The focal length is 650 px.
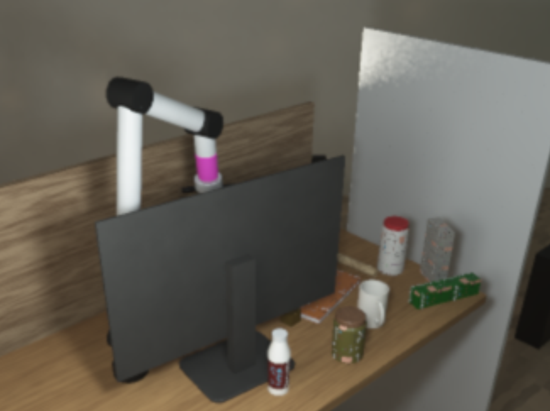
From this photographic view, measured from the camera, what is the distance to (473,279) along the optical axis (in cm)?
166.7

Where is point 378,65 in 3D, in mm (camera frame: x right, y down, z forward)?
(302, -407, 1943)

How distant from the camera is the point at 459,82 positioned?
1.762m

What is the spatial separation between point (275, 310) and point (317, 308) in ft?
0.706

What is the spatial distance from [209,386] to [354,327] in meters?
0.335

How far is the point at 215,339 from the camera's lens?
4.371ft

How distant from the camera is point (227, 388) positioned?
4.350ft

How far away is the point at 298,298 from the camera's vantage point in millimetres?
1445

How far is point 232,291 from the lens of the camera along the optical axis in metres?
1.277

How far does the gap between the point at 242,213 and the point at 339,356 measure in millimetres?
409

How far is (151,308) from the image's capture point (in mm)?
1201

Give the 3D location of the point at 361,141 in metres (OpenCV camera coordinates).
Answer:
(0.272, -0.199, 2.070)

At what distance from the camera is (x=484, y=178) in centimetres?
178.0

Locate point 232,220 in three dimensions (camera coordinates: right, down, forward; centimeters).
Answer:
(-8.2, 3.1, 124.7)

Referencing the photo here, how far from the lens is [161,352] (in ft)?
4.117
